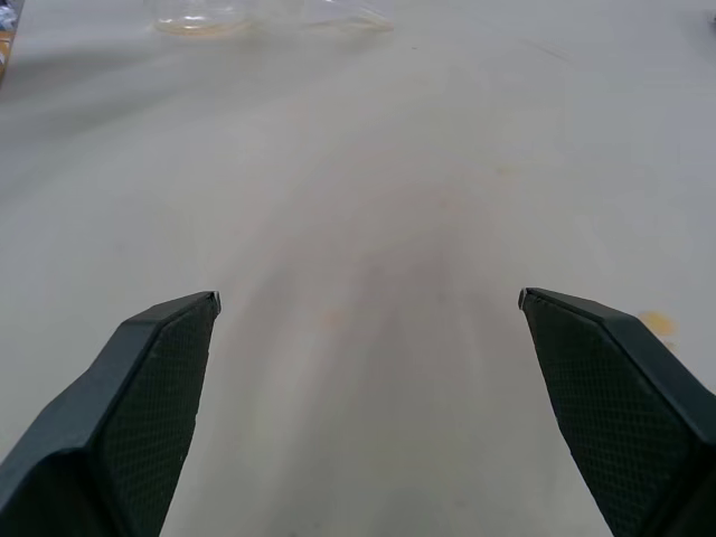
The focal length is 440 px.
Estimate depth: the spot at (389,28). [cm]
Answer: 35.7cm
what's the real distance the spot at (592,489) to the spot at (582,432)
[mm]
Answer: 9mm
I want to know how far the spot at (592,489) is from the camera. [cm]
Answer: 7.3cm
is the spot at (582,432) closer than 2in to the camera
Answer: no
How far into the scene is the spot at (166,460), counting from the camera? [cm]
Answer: 7.1cm
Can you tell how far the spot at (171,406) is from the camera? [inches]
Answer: 2.9in
